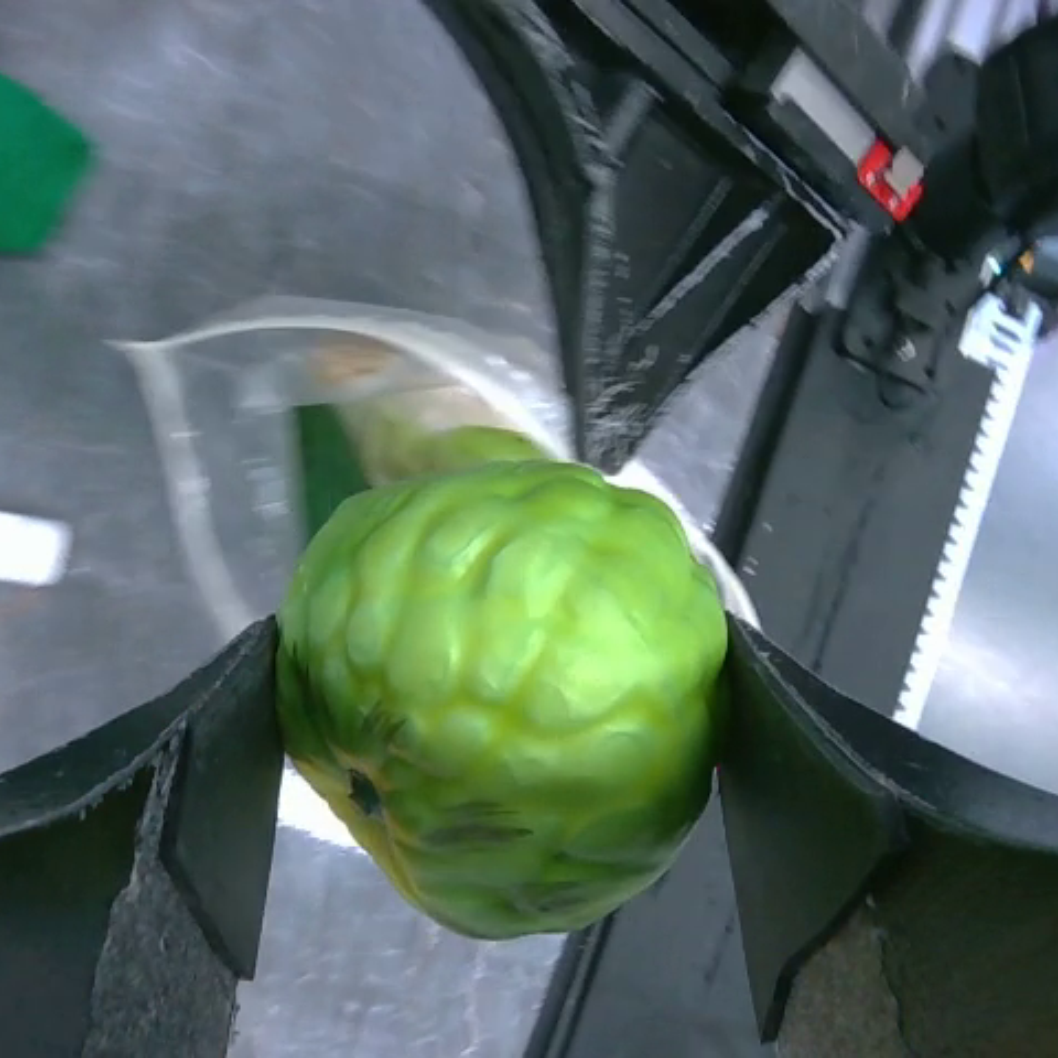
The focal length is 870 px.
Before the grasp: does the bumpy green fruit @ column 501, row 629 fit within a 100 mm grip aperture? Reply YES or NO.
=> YES
camera to the bumpy green fruit @ column 501, row 629 distance pls
=> 113 mm
